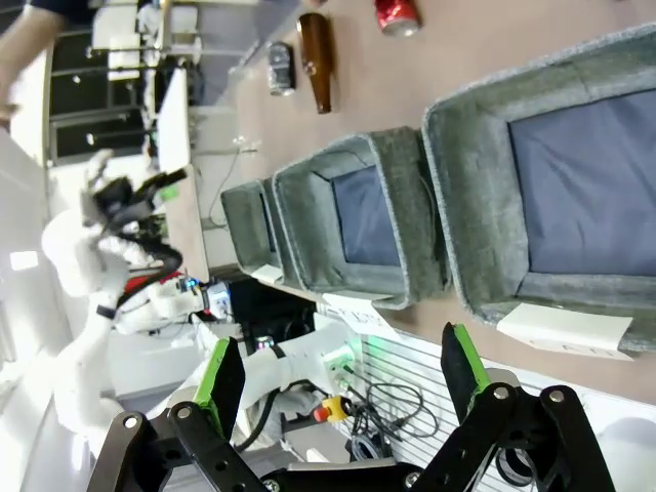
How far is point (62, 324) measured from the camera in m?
4.181

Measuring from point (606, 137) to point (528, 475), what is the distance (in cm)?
49.0

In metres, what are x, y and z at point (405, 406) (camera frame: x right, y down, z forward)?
(0.183, 0.361, 0.825)

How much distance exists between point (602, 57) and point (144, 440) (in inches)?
14.08

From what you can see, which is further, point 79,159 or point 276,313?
point 79,159

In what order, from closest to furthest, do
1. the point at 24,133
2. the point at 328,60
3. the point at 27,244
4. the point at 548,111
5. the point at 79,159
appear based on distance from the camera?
the point at 548,111, the point at 328,60, the point at 27,244, the point at 24,133, the point at 79,159

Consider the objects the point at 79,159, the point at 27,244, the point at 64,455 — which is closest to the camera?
the point at 64,455

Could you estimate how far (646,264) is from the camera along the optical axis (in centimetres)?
25.2

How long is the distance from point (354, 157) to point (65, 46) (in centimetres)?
644.3

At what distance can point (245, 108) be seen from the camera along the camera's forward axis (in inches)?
38.90

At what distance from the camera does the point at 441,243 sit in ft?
1.514

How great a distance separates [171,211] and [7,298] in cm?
211.6

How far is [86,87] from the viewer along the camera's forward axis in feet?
15.434

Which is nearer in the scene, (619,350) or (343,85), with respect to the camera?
(619,350)

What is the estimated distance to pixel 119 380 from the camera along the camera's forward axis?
4660 mm

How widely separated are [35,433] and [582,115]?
3904mm

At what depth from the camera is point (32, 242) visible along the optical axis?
364.8 centimetres

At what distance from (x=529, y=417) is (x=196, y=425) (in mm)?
95

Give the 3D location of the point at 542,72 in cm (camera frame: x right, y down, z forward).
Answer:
(17.0, -14.4, 23.7)

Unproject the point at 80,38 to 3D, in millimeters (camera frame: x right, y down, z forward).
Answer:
(-3968, -3454, 4320)

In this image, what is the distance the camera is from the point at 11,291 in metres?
2.750

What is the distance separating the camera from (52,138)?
4.524 meters

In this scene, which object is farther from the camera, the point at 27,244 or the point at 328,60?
the point at 27,244
